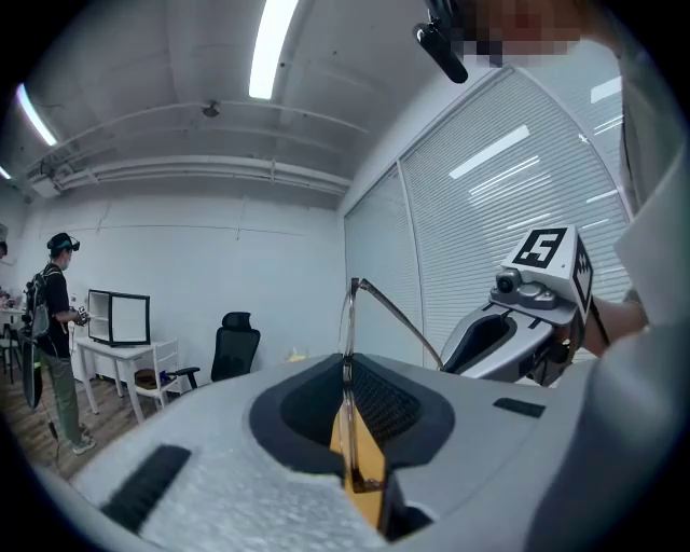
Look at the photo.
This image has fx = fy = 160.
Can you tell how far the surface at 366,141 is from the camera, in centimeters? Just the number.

164.4

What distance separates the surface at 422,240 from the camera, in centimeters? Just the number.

99.8

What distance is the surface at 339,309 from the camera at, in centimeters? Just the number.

209.6

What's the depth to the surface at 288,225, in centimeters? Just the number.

208.2

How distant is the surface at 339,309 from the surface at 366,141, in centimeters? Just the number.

216.3

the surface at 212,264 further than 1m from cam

yes

